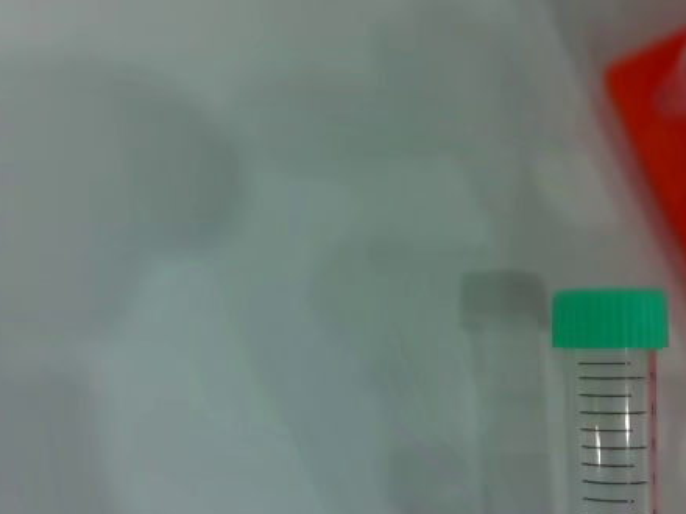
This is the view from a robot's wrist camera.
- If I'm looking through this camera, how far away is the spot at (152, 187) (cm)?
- 17.7 centimeters
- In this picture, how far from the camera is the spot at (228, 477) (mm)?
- 174 millimeters
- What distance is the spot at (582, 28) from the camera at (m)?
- 0.214 meters
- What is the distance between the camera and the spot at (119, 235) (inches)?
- 6.8 inches
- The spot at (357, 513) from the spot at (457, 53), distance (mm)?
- 97 millimeters
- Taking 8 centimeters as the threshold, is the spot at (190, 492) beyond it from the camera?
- Yes
